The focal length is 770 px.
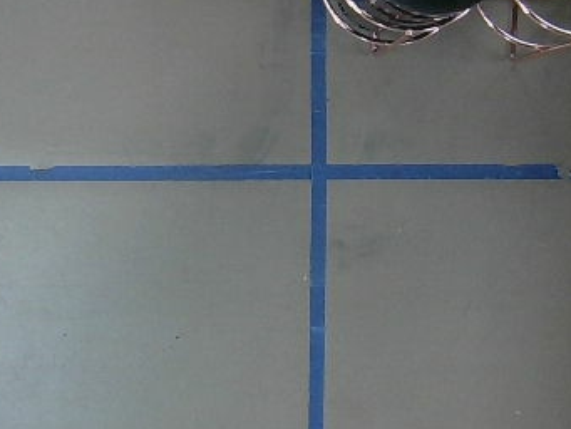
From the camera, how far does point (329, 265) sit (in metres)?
0.51

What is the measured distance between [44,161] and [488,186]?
0.29 meters

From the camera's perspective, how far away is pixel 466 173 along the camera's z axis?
0.51 meters

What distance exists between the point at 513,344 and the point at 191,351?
211mm

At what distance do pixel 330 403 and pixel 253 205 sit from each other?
14.1cm

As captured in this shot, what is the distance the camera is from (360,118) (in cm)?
50.4

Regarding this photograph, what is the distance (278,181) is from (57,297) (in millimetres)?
166

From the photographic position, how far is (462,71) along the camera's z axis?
504 millimetres

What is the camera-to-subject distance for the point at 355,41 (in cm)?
50.0

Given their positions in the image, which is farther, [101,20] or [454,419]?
[454,419]

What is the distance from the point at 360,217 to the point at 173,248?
0.12 metres

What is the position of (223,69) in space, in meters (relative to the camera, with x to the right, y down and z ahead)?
(-0.040, -0.094, 0.498)

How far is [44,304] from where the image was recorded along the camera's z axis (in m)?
0.51

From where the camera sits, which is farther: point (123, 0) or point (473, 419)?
point (473, 419)

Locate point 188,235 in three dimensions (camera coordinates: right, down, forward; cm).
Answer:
(-6.4, 1.4, 50.8)

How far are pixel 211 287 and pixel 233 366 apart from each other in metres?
0.06

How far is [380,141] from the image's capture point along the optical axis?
506 mm

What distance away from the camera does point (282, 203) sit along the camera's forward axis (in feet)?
1.67

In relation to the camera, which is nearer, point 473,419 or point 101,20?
point 101,20

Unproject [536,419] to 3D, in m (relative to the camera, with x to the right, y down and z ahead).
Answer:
(0.164, 0.135, 0.527)

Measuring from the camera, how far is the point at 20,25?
49.0 cm
